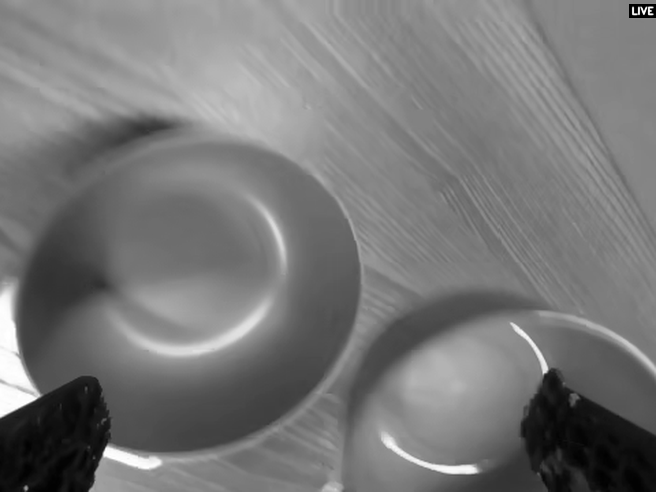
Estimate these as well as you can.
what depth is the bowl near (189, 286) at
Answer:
about 10.9 in
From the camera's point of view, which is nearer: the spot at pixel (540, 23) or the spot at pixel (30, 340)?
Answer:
the spot at pixel (30, 340)
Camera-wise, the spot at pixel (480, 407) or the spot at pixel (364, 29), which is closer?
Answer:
the spot at pixel (480, 407)
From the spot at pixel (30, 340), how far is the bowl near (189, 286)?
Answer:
about 3.9 in
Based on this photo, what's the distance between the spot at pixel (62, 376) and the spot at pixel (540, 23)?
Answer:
about 17.5 in
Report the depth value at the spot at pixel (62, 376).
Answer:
about 8.2 in
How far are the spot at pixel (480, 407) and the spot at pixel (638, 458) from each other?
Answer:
about 3.3 in
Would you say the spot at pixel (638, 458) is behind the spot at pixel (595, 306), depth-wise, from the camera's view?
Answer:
no
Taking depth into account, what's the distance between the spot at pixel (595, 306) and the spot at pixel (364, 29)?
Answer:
about 17.6 in
